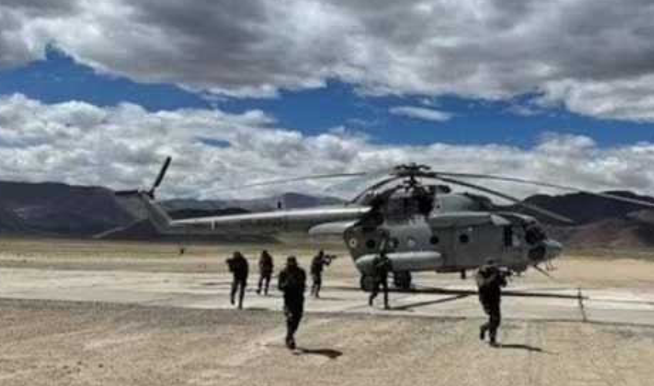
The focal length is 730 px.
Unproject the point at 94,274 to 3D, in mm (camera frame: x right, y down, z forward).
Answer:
(-12240, 4316, 39446)

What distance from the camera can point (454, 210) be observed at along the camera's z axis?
26839 millimetres

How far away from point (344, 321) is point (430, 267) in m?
8.83

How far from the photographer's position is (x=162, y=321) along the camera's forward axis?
708 inches

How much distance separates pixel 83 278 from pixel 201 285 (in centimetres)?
738

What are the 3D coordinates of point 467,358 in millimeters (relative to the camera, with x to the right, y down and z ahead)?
(2595, 3058, 13279)

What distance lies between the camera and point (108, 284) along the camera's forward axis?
3128cm

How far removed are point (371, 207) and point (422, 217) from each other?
6.83 ft

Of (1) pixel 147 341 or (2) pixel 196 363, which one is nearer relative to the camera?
(2) pixel 196 363

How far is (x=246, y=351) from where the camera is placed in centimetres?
1399

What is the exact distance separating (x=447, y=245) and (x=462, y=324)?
28.6 ft

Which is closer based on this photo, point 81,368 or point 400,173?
point 81,368

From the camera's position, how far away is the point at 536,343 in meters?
14.8

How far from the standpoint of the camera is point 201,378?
1160cm

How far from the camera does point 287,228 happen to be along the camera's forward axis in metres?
30.2

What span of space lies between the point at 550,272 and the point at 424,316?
121 feet

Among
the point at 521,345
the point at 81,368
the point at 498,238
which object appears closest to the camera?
the point at 81,368

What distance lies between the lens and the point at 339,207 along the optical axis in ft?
97.0

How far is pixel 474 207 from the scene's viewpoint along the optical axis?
26930 millimetres

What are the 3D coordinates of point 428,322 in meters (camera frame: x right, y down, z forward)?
(2.57, 3.28, 18.23)

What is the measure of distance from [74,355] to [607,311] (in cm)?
1527

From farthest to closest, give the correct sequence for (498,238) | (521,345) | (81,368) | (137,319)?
1. (498,238)
2. (137,319)
3. (521,345)
4. (81,368)
